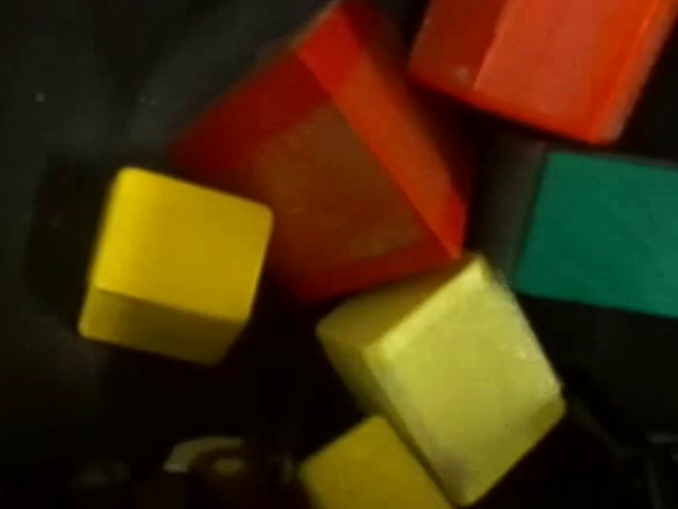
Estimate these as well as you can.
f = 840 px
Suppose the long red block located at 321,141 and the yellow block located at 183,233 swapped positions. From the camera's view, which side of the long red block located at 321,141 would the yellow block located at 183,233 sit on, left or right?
right
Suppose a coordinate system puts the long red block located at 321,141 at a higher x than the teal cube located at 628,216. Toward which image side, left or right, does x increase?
left
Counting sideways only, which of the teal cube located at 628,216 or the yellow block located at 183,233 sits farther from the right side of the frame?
the yellow block
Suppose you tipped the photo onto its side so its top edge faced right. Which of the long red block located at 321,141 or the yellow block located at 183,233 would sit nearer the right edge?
the long red block
